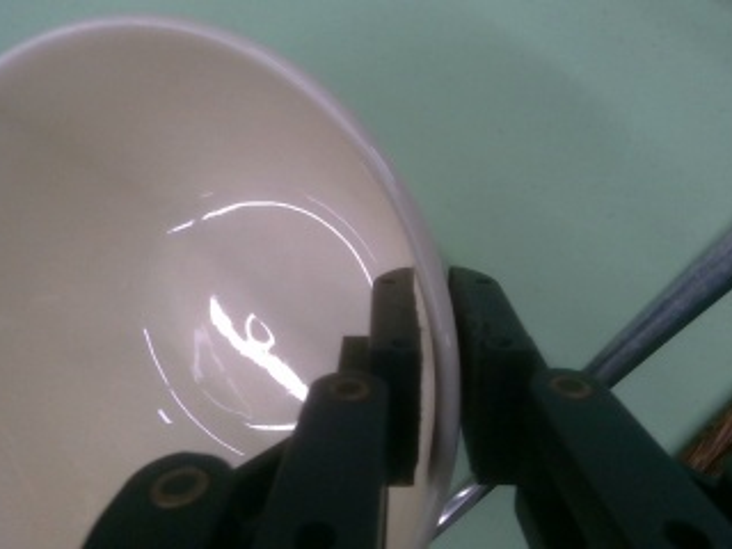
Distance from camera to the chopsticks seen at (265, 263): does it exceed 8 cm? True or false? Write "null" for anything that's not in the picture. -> null
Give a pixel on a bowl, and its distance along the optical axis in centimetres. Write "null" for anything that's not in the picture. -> (131, 284), 17.0 cm
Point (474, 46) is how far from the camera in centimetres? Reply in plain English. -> I'd estimate 13.2 cm.
